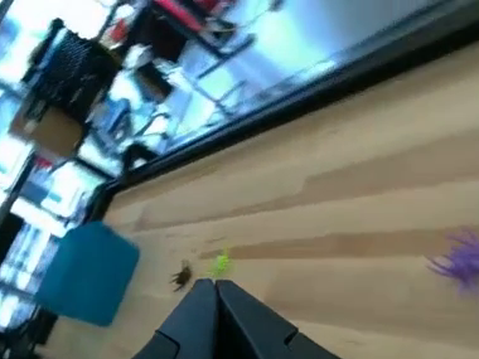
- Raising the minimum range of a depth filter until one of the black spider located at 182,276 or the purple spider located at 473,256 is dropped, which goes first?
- The purple spider
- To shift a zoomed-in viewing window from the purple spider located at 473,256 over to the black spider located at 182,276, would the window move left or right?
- Left
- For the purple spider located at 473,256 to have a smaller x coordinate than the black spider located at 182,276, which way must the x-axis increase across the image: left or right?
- Left
